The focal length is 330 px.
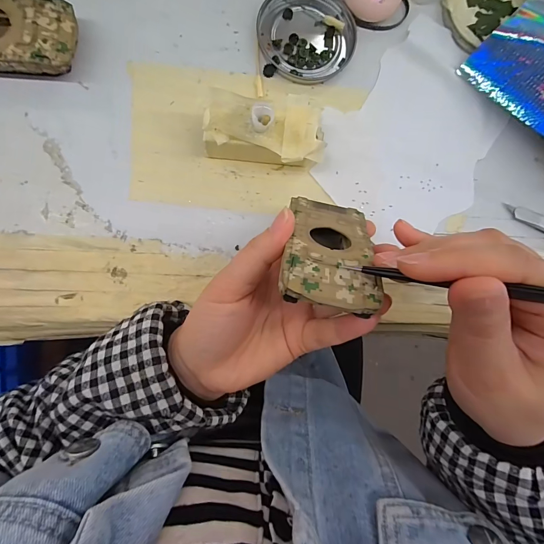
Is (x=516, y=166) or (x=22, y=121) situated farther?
(x=516, y=166)

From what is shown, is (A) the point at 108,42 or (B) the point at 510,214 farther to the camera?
(B) the point at 510,214

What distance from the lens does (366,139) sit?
0.26m

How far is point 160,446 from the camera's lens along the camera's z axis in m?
0.21

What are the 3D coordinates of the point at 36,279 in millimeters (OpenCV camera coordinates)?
(-164, 4, 232)

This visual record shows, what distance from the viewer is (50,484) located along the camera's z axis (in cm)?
16.1

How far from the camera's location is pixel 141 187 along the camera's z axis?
0.798ft

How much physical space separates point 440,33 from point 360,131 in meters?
0.12

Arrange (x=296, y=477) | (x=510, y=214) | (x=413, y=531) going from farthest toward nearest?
(x=510, y=214) → (x=296, y=477) → (x=413, y=531)

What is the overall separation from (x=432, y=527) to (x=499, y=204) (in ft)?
0.78

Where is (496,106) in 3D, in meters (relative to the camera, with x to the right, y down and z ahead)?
(0.191, -0.142, 0.274)

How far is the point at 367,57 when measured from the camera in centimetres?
26.4

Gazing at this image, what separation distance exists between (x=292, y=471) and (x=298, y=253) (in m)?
0.14

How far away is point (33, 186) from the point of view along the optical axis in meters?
0.23

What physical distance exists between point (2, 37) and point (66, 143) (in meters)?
0.07

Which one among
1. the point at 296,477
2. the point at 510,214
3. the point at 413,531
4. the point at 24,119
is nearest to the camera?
the point at 413,531

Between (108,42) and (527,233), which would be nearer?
(108,42)

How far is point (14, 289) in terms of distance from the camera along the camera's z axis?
8.99 inches

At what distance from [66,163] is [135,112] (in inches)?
2.46

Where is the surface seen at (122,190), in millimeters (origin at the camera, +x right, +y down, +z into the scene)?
(-111, -61, 242)

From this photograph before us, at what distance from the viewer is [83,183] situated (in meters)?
0.24

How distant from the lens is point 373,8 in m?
0.25

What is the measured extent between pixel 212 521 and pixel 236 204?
192mm
